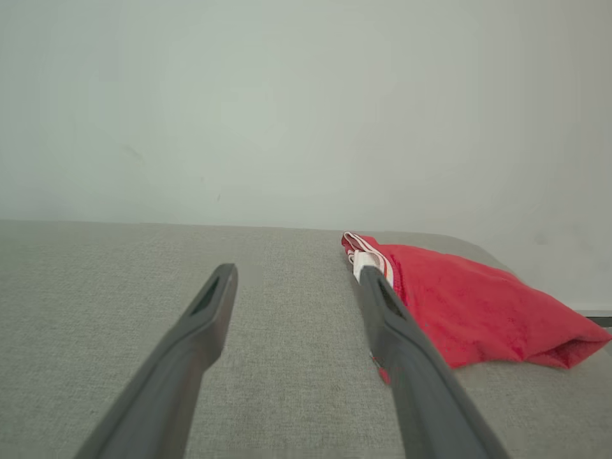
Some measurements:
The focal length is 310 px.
Which one is farther, camera-wise: pixel (519, 344) or pixel (204, 141)? -> Pixel (204, 141)
Which one is farther, camera-wise: pixel (203, 241) or pixel (257, 29)? -> Pixel (257, 29)
Which one is farther, camera-wise: pixel (429, 389) or pixel (405, 142)? -> Pixel (405, 142)
what depth is pixel (45, 208) at
Answer in cm. No need to be exact. -> ~65 centimeters
dist pixel (45, 208) to pixel (204, 141), in cm? No need to be exact. -> ~38 centimeters
